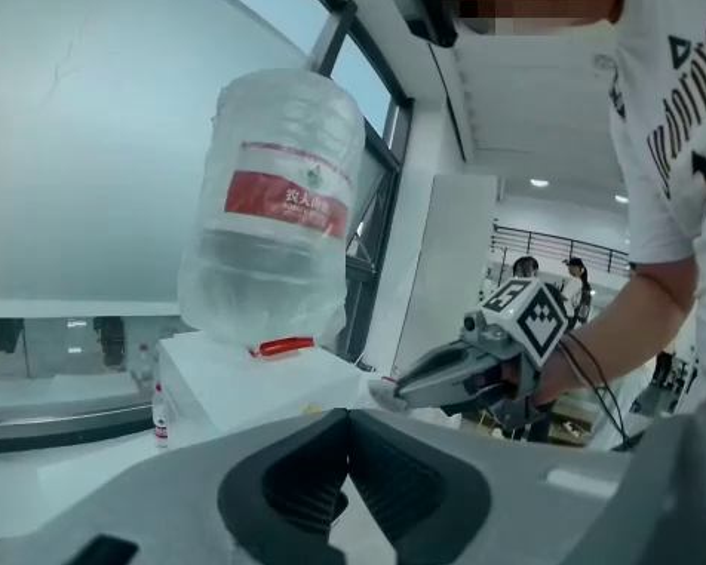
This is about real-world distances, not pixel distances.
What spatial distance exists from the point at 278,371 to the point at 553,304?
0.375 metres

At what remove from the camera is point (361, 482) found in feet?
0.268

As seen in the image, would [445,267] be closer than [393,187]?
Yes

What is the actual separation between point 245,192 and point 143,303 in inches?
25.82

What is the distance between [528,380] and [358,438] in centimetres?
19.3

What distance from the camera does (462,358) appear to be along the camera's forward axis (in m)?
0.227

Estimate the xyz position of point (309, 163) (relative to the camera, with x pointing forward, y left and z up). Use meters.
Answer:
(0.286, 0.058, 0.163)

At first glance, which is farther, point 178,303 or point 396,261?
point 396,261

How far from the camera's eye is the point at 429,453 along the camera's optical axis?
57 mm

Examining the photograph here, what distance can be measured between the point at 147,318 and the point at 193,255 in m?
0.710

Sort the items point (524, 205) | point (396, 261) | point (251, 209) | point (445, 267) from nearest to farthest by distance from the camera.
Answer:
point (251, 209), point (445, 267), point (396, 261), point (524, 205)

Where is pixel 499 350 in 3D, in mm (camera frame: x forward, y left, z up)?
(194, -145, -65)

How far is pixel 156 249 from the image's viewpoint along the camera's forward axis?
58.9 centimetres

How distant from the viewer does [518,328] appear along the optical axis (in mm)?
181

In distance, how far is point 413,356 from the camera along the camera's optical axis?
143.9 centimetres

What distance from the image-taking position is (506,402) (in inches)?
7.70

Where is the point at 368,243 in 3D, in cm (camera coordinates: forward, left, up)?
(167.2, -11.7, 29.1)

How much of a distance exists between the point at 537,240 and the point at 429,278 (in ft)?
24.897

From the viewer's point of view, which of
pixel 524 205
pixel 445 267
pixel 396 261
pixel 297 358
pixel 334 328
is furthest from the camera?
pixel 524 205

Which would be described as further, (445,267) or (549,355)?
(445,267)

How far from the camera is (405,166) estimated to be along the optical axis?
1630 mm

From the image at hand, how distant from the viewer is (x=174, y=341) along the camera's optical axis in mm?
332

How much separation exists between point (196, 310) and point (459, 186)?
5.390 feet
